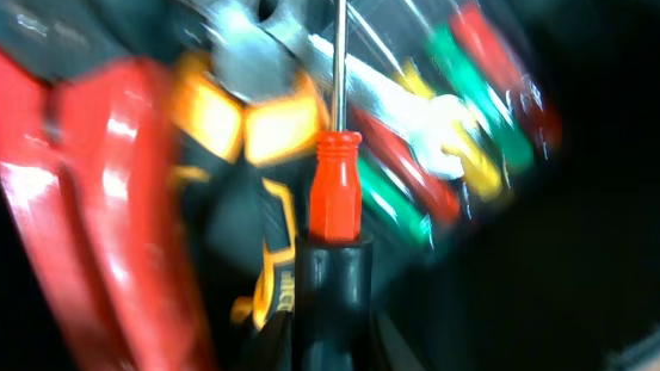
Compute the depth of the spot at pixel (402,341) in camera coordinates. I'd estimate 7.4 cm.
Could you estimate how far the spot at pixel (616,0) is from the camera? It's 12.3 cm away.
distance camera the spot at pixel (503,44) 12.5 cm or so.
